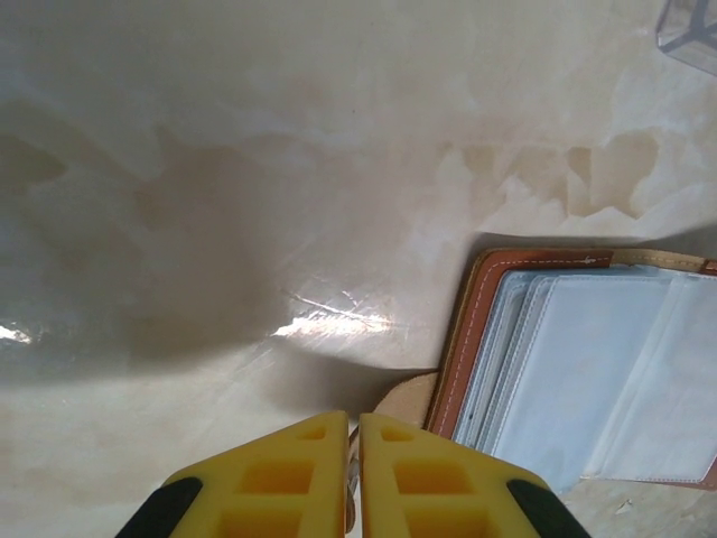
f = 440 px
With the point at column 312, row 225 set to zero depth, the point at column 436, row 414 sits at 38 millimetres.
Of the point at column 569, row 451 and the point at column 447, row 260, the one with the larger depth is the point at column 569, row 451.
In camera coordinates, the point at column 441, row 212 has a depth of 114 millimetres.
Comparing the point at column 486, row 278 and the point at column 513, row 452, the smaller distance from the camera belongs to the point at column 486, row 278.
